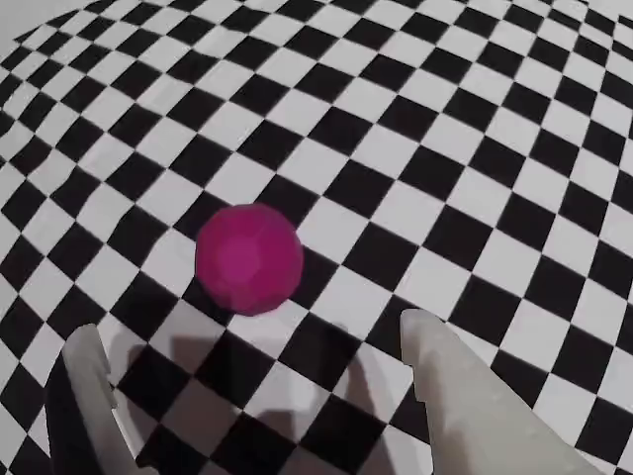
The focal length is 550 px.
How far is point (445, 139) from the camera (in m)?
0.213
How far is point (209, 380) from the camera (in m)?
0.164
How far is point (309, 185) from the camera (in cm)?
20.0
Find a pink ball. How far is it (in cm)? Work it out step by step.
Pixel: (249, 251)
Edge pixels: (249, 205), (249, 315)
Size in the image = 315 - 205 = 110 px
True size ≈ 3.3 cm
Depth = focal length * true size / size in the image = 550 * 3.3 / 110 = 16.5 cm
